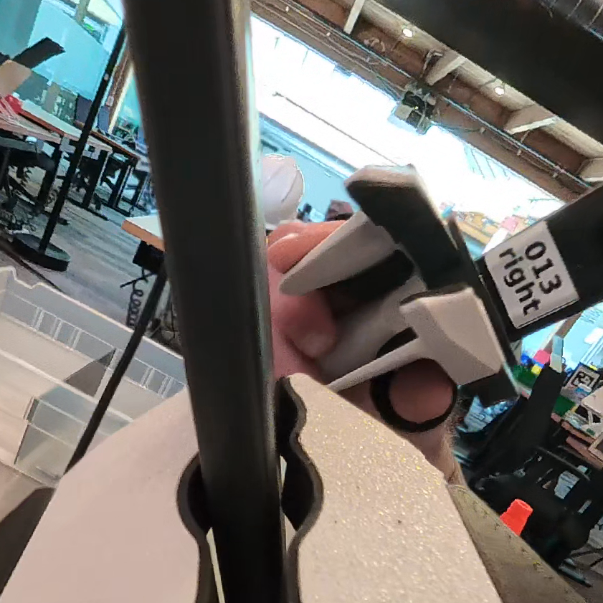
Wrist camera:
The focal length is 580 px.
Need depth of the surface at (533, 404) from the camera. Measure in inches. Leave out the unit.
111.7

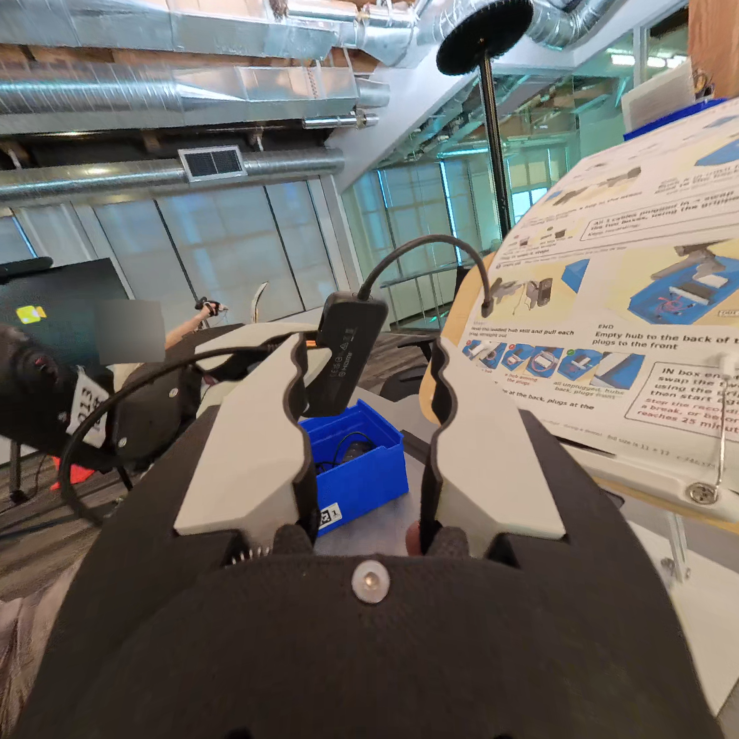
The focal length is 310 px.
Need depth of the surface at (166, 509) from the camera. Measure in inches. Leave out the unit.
2.5

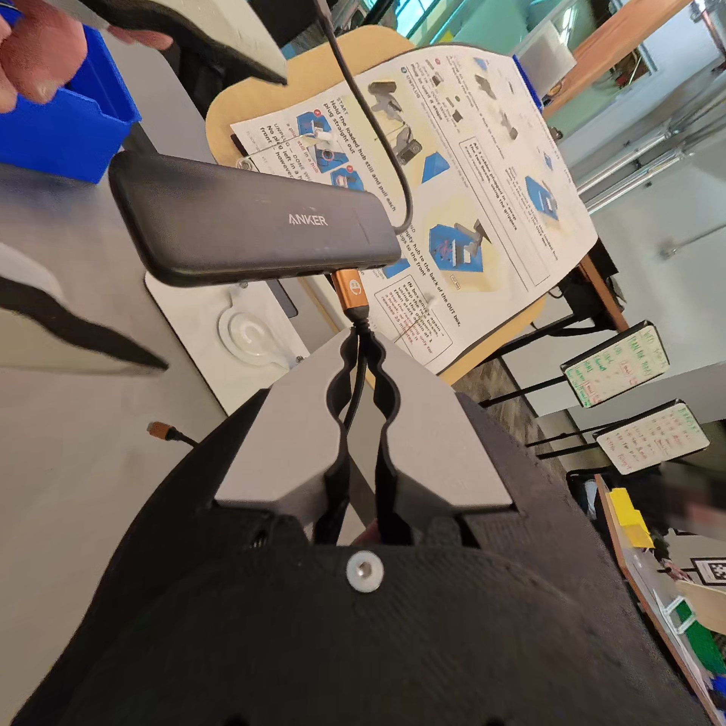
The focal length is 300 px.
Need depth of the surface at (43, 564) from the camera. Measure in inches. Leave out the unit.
8.0

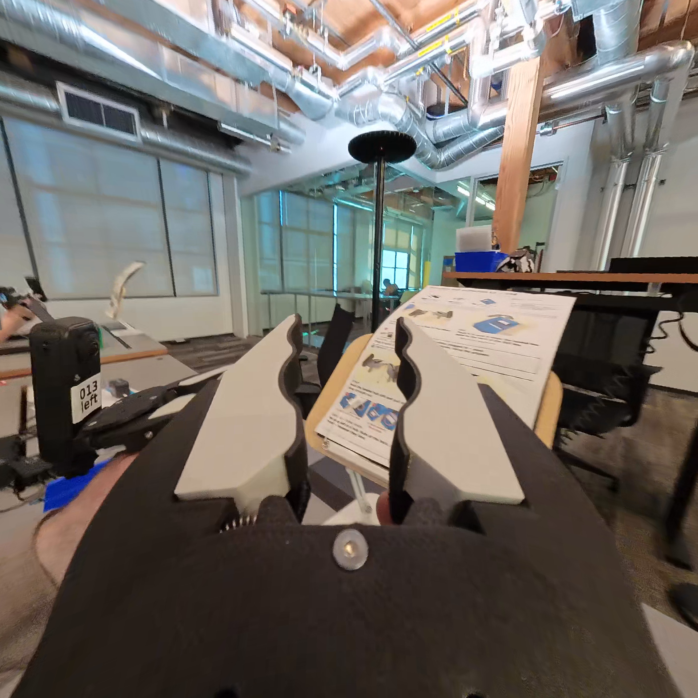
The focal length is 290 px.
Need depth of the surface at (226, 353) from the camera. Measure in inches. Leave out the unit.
173.3

